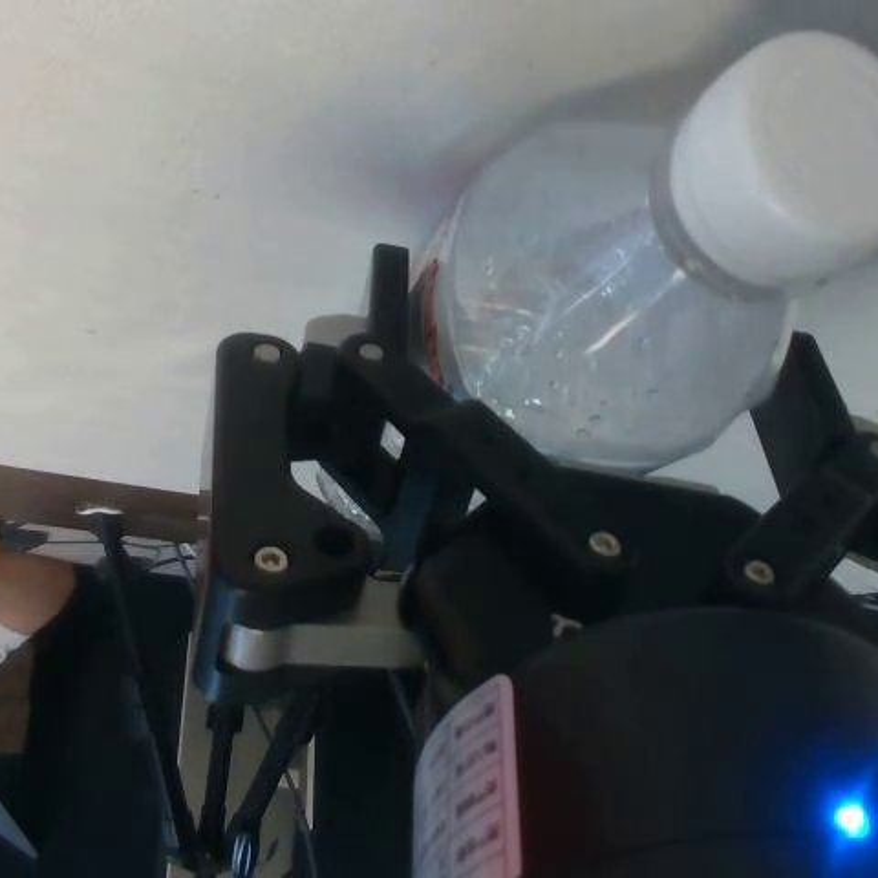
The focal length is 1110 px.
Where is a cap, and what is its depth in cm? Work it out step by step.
Position in the image: (802, 154)
Edge pixels: (734, 67), (861, 258)
Span in the image = √((861 - 734)² + (258 - 67)²) = 229 px
Real span ≈ 3.0 cm
Distance from the camera = focal length · real span / span in the image = 1110 · 3.0 / 229 = 14.5 cm
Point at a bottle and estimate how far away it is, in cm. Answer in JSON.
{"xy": [606, 284], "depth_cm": 19.5}
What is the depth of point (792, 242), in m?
0.147
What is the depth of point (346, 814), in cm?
152.9
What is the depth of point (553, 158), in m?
0.205
